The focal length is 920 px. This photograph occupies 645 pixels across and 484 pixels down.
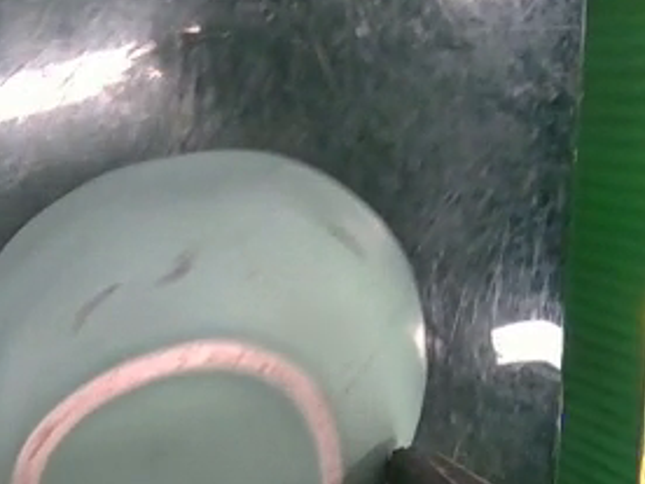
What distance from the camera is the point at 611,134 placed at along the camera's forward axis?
18.1cm

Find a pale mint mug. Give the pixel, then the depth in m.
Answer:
[178, 398], 0.126 m

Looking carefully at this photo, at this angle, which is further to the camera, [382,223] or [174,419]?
[382,223]

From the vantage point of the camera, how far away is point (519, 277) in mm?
192

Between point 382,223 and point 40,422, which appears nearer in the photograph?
point 40,422

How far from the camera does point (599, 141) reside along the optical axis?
184 millimetres

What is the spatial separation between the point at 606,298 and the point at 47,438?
112mm

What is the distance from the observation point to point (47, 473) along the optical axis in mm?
126

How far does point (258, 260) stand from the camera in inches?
5.41

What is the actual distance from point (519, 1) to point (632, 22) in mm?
20

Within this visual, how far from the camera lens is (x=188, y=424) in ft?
0.420

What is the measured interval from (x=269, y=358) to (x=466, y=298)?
72 millimetres

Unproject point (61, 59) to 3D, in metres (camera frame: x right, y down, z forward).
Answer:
(-0.050, -0.035, 0.176)

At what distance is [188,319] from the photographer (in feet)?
0.422

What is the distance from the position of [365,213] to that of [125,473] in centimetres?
7.4

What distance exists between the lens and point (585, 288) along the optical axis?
191mm

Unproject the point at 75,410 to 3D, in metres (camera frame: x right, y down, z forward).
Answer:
(-0.035, 0.024, 0.124)

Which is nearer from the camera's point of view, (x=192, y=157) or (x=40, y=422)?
(x=40, y=422)
